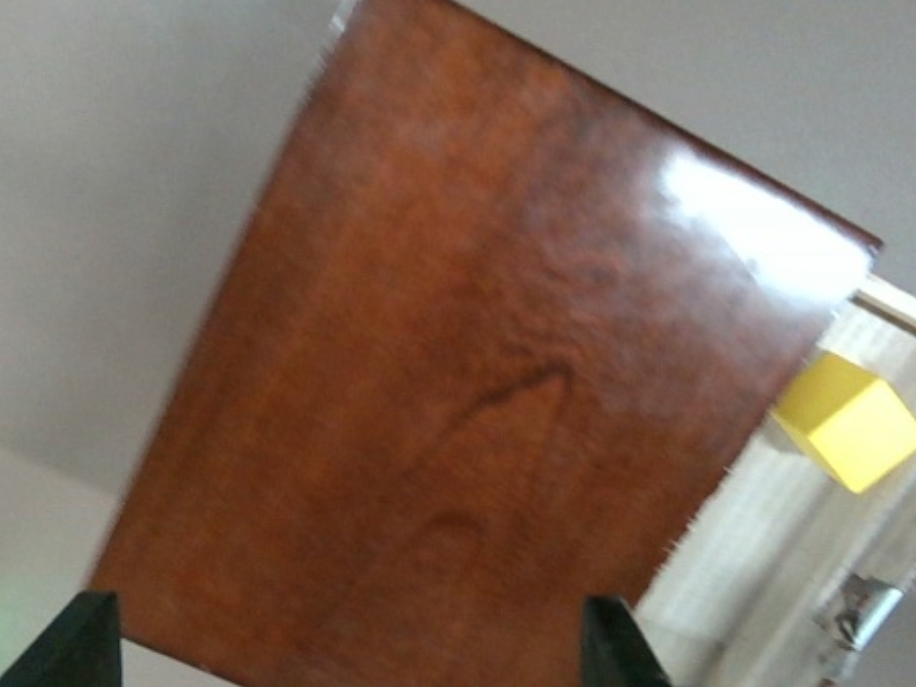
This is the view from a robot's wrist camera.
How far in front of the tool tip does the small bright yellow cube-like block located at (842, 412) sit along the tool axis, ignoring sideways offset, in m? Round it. 0.25
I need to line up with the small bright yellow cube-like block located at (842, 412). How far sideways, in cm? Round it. right 24
